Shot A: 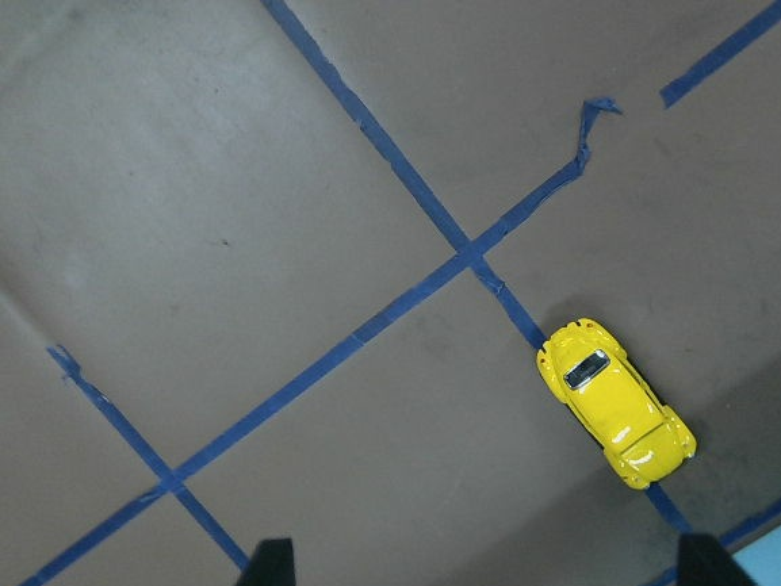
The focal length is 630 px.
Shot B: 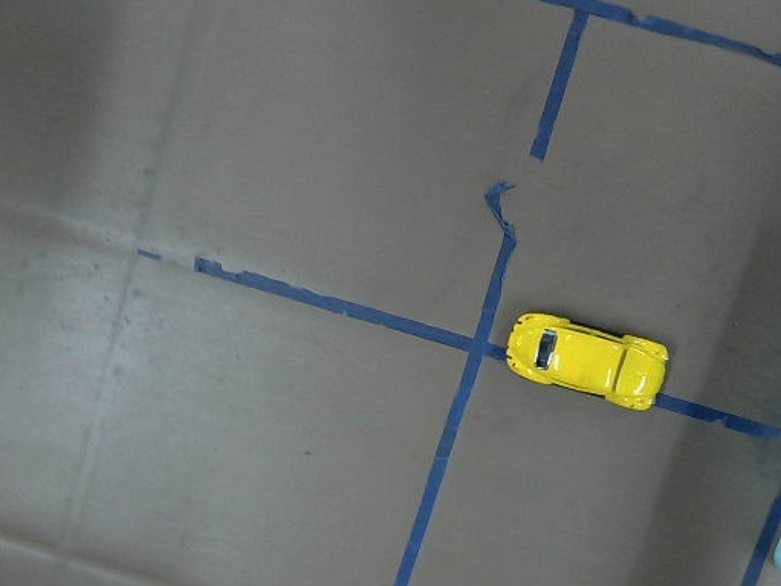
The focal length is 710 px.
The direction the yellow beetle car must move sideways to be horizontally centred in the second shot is left.
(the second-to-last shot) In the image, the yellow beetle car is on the right.
